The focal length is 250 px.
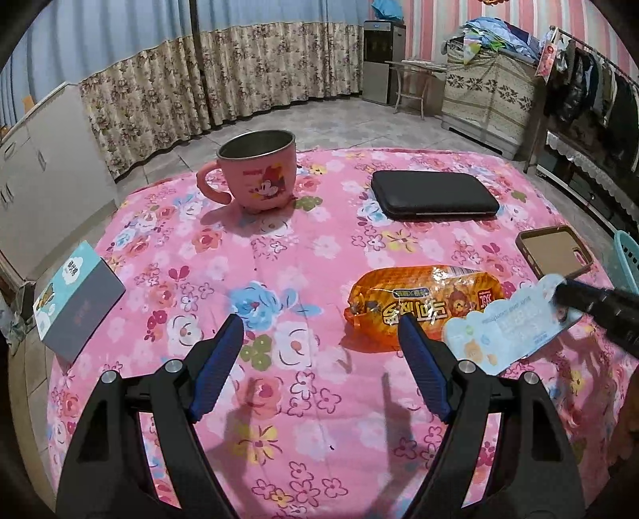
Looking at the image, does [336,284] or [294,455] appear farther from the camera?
[336,284]

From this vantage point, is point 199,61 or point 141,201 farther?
point 199,61

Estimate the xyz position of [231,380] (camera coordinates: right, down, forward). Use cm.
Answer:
(-5.8, 8.3, 13.9)

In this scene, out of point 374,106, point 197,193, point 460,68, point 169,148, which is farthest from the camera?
point 374,106

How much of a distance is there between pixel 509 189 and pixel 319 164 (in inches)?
11.26

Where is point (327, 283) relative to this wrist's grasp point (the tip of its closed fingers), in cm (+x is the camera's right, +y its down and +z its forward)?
(0.6, -1.2, 6.0)

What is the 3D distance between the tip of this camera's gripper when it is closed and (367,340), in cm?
4.8

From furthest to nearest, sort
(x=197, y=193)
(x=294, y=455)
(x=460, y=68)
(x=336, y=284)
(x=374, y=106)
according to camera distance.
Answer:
(x=374, y=106)
(x=460, y=68)
(x=197, y=193)
(x=336, y=284)
(x=294, y=455)

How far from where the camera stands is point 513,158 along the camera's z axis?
1476mm

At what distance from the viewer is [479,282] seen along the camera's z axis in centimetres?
16.5

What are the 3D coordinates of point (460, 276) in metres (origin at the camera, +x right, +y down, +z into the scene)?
(0.109, 0.018, 0.169)

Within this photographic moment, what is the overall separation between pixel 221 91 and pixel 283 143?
6.868 ft

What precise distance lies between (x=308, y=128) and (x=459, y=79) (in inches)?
53.21

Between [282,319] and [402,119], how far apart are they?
2267mm

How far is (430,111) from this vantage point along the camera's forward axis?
204.5cm

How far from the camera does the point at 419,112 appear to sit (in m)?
2.054

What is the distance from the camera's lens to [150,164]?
1.555 meters

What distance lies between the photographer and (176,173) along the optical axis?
4.479ft

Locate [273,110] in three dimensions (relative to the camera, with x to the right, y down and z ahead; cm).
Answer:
(-46.5, -144.7, 215.6)

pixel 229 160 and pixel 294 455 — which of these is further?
pixel 229 160

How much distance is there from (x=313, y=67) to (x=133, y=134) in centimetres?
184.7

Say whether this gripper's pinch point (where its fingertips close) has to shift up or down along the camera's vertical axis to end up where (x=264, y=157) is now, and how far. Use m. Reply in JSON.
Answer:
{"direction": "up", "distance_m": 0.118}

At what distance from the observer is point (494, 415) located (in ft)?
0.351

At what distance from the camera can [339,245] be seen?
217mm

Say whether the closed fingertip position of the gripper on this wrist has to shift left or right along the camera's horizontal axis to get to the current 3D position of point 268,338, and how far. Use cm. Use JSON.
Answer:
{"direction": "left", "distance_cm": 3.5}

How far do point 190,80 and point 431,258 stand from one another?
7.123 ft

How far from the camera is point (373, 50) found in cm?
193.5
